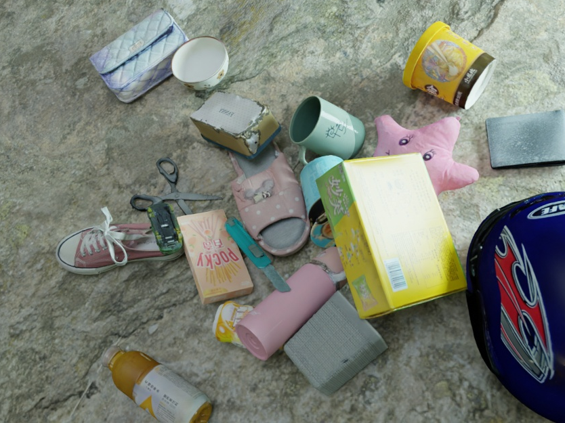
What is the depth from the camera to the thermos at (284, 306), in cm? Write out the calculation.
Opposite edges: (245, 348), (339, 254)
Actual span across the line of sight ≈ 19.1 cm
Span in pixels = √((339 − 245)² + (348 − 254)²) = 133 px
Focal length ≈ 620 px
Distance = focal length × actual span ÷ span in pixels = 620 × 19.1 ÷ 133 = 89.0 cm
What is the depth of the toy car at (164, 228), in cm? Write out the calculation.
Opposite edges: (156, 202), (174, 253)
Actual span across the line of sight ≈ 8.8 cm
Span in pixels = √((174 − 156)² + (253 − 202)²) = 54 px
Distance = focal length × actual span ÷ span in pixels = 620 × 8.8 ÷ 54 = 101.0 cm
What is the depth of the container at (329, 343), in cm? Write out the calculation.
Opposite edges: (306, 379), (368, 321)
Actual span across the line of sight ≈ 11.9 cm
Span in pixels = √((368 − 306)² + (379 − 321)²) = 85 px
Distance = focal length × actual span ÷ span in pixels = 620 × 11.9 ÷ 85 = 86.8 cm
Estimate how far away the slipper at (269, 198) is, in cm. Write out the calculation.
Opposite edges: (261, 152), (290, 255)
Actual span across the line of sight ≈ 18.2 cm
Span in pixels = √((290 − 261)² + (255 − 152)²) = 107 px
Distance = focal length × actual span ÷ span in pixels = 620 × 18.2 ÷ 107 = 105.5 cm
